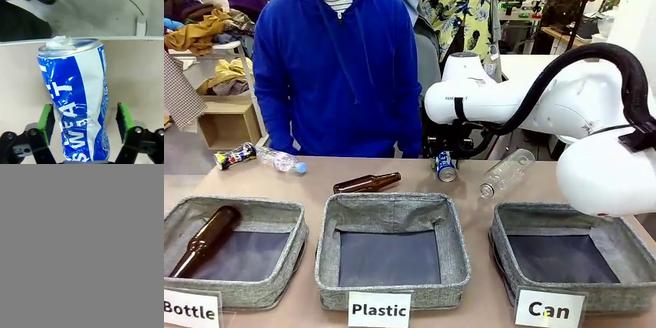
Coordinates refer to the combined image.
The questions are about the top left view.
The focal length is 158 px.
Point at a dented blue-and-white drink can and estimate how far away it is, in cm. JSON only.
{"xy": [75, 102], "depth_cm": 11.4}
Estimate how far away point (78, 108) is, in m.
0.116
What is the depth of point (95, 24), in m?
0.927
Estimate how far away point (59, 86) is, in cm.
11.1
